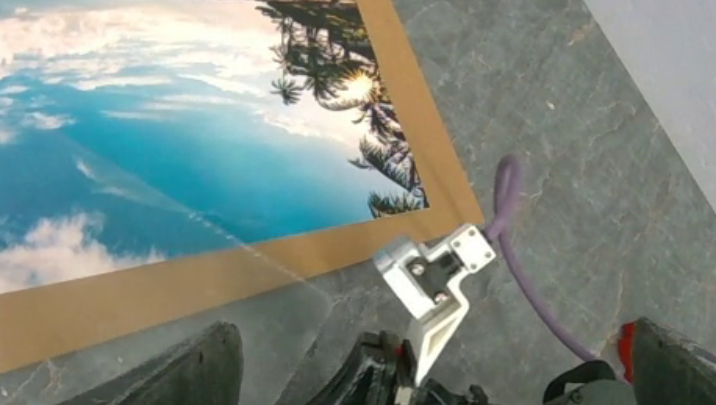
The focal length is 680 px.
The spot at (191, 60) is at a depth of 496 mm.
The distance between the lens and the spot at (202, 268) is 441 mm.
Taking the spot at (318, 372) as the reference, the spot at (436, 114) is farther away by 129 mm.
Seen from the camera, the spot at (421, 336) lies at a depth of 330 mm.
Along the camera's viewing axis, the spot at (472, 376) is 501 mm out.
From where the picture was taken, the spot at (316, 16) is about 560 mm away.
